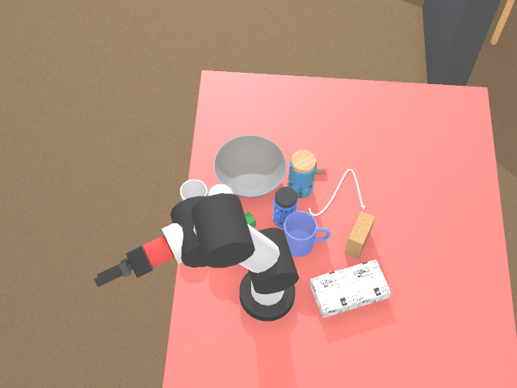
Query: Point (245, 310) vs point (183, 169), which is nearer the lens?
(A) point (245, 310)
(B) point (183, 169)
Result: (A)
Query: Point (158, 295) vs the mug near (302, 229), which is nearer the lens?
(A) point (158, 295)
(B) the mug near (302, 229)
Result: (B)
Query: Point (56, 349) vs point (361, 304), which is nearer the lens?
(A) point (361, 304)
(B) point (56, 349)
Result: (A)
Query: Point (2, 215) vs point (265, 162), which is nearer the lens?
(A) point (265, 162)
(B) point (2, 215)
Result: (A)
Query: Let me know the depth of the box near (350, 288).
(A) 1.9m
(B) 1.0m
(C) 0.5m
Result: (A)
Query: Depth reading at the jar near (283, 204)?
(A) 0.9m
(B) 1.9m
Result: (B)
